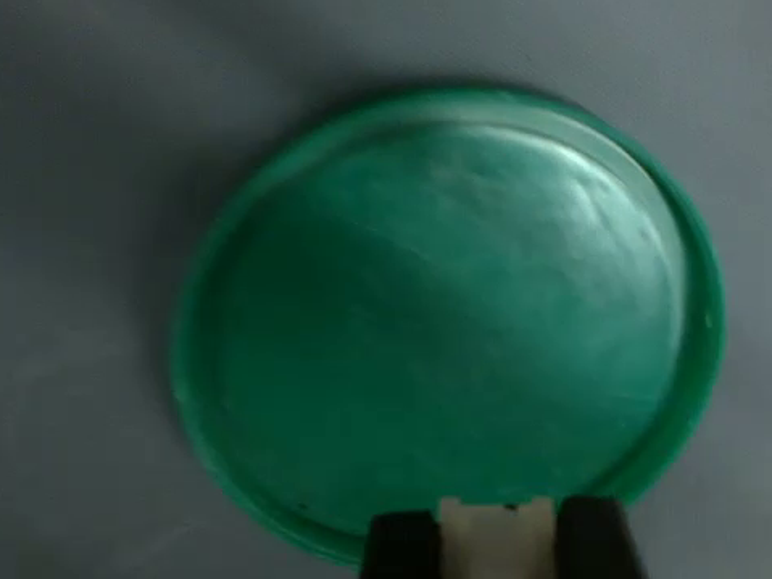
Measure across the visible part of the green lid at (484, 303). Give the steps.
True size ≈ 8.9 cm
Edges: (173, 375), (712, 252)
Size in pixels = √((712 − 173)² + (375 − 252)²) = 553 px
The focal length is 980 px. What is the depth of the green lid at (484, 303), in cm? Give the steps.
Distance from the camera = focal length × true size / size in pixels = 980 × 8.9 / 553 = 15.8 cm
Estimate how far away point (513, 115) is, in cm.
14.8
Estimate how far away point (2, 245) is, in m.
0.149
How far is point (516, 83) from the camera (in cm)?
15.0
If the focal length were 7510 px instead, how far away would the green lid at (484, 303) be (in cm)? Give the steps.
Distance from the camera = focal length × true size / size in pixels = 7510 × 8.9 / 553 = 120.9 cm
